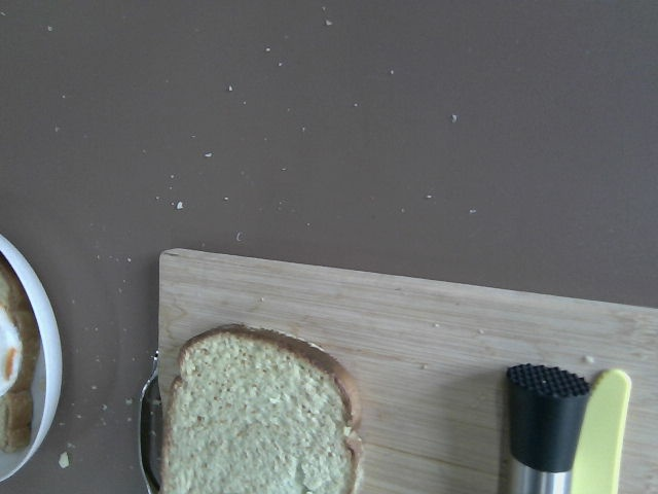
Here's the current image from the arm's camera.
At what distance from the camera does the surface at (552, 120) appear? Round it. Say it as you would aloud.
Twenty-two centimetres

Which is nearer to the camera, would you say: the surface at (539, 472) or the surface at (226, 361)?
The surface at (539, 472)

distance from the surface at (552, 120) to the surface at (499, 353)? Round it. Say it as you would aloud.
Eleven centimetres

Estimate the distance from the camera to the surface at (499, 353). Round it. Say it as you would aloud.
Twenty-two centimetres

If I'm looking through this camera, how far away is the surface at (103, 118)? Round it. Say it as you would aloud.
Thirty centimetres

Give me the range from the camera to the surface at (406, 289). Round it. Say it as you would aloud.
Twenty-three centimetres

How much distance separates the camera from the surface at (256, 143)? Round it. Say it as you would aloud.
Twenty-seven centimetres

